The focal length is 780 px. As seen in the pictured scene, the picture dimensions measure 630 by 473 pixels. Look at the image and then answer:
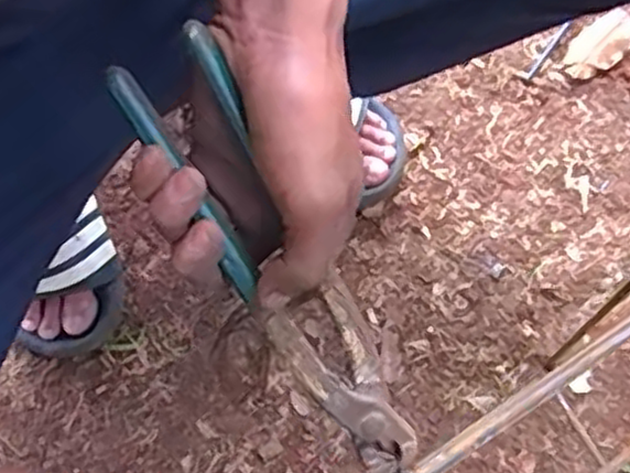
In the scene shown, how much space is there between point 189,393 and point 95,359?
0.09 metres

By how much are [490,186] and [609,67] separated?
17.9 cm

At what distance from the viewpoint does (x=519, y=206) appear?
73.0 cm

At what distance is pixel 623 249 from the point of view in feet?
2.35

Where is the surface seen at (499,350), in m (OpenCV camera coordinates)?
(0.162, 0.100, 0.687)

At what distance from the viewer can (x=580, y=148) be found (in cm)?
75.1

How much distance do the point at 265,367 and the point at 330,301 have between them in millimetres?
347

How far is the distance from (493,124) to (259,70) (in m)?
0.50

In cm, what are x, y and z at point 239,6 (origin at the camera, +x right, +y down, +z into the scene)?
(-3.0, -9.1, 31.1)

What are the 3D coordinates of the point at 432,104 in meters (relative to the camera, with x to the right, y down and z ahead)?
(0.115, -0.130, 0.770)

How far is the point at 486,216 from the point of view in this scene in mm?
729

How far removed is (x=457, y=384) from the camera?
2.227ft

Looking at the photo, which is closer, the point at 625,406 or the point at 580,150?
the point at 625,406

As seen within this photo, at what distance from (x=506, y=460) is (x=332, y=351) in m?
0.17

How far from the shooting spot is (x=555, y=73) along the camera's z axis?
77.7 cm

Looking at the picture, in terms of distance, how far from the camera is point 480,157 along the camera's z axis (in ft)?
2.46

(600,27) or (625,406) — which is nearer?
(625,406)

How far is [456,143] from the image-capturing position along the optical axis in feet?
2.48

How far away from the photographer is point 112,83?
1.042ft

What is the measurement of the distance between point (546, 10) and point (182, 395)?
0.43 metres
